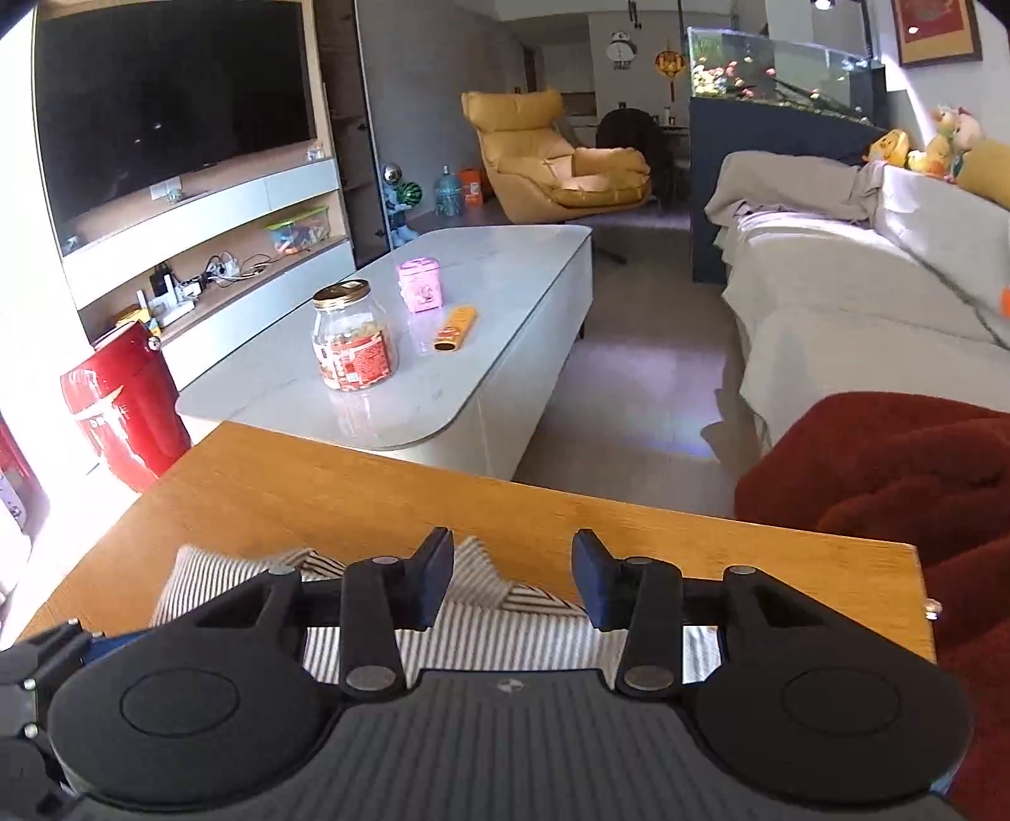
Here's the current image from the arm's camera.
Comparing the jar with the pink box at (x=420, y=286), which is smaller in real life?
pink box
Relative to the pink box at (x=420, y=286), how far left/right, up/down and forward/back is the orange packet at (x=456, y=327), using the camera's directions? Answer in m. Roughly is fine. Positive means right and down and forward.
0.08, 0.10, -0.09
